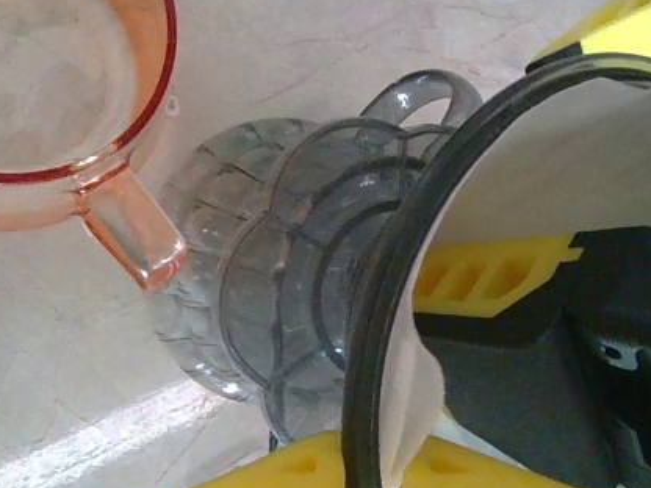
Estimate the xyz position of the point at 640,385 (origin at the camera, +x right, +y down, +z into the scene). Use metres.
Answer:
(0.047, 0.021, 0.088)

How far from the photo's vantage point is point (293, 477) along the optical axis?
76mm

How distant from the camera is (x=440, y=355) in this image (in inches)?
4.41

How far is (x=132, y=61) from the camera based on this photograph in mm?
227

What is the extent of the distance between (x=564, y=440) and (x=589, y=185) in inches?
1.88

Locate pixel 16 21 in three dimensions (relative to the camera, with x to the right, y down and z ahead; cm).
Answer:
(-10.3, -7.4, 21.0)

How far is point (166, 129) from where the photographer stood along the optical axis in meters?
0.234

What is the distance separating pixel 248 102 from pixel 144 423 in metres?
0.131

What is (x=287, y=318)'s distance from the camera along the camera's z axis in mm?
156

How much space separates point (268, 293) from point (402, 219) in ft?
0.269

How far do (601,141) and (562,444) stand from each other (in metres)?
0.056

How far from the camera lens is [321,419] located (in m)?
0.154

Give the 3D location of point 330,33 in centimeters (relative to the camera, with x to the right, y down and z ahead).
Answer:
(0.3, -9.0, 26.1)

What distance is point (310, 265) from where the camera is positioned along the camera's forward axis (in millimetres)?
155

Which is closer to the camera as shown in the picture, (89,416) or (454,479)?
(454,479)

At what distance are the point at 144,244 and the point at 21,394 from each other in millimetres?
98

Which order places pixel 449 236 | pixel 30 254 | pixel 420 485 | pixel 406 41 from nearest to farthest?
pixel 420 485, pixel 449 236, pixel 30 254, pixel 406 41

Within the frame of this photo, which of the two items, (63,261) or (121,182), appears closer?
(121,182)

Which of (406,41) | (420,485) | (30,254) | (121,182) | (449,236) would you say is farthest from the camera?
(406,41)

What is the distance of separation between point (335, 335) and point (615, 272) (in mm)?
77

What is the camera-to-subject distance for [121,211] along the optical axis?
0.525ft

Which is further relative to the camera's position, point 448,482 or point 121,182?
point 121,182

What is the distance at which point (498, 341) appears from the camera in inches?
3.82
